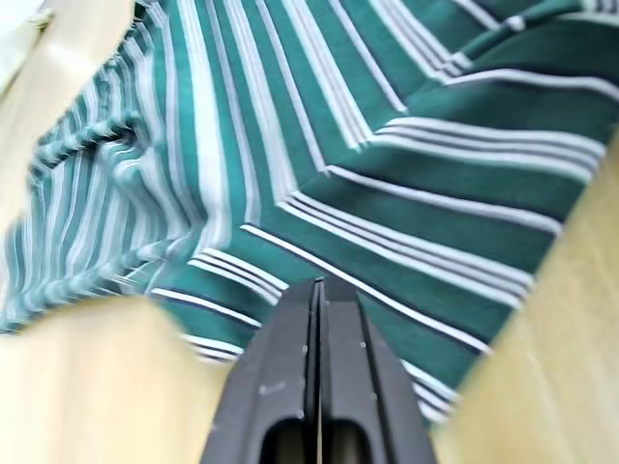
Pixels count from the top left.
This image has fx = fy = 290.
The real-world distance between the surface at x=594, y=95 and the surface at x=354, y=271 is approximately 8.4 centimetres.
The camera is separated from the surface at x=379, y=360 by 6.4 centimetres.
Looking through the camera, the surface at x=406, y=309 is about 9.0 centimetres away.
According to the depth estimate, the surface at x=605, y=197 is 8.5 centimetres from the camera.
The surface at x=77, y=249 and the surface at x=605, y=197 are 29.2 centimetres apart.
